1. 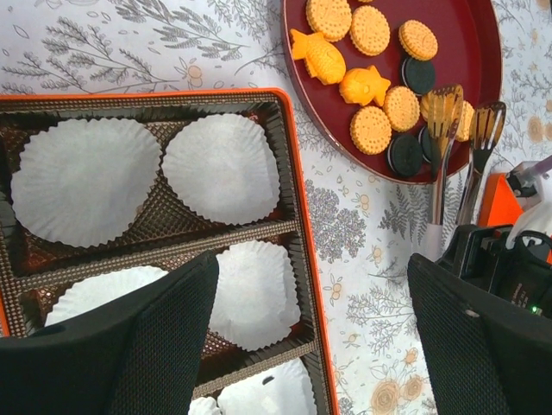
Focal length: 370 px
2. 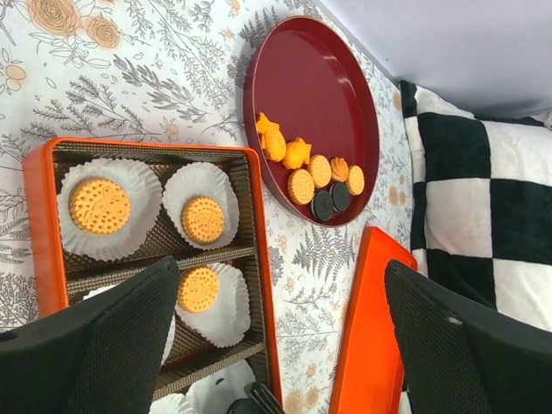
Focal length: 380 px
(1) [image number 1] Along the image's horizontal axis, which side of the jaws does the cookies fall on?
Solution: right
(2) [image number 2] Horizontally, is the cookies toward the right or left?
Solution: left
